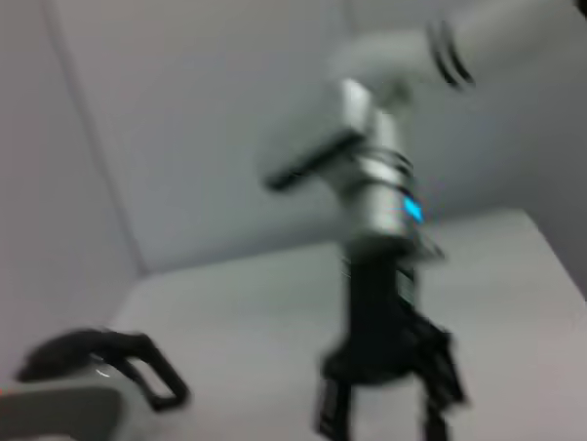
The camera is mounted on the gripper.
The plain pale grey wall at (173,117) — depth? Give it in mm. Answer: 854
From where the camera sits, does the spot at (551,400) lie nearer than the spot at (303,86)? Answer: Yes.
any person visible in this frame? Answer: No, nobody in view
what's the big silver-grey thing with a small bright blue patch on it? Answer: A robot arm
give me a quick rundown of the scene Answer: Blurry view of a grey robot arm with a black gripper pointing down over a pale, mostly bare surface. Plain grey walls or panels surround it. A dark jointed finger-like part pokes in at the lower left, probably from the camera's own gripper.
